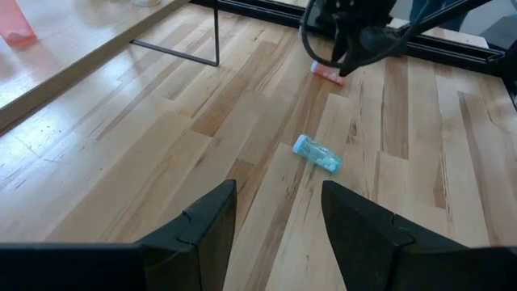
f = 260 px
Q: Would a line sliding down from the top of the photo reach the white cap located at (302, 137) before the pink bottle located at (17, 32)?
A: No
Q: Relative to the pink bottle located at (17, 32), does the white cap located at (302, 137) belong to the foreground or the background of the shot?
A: The background
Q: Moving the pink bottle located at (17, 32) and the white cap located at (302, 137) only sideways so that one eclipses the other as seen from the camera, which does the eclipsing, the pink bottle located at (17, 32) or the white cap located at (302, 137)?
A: The pink bottle
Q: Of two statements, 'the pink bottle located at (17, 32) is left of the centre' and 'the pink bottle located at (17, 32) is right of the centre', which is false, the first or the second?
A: The second
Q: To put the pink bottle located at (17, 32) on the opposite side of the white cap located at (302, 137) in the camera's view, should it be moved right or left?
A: Right
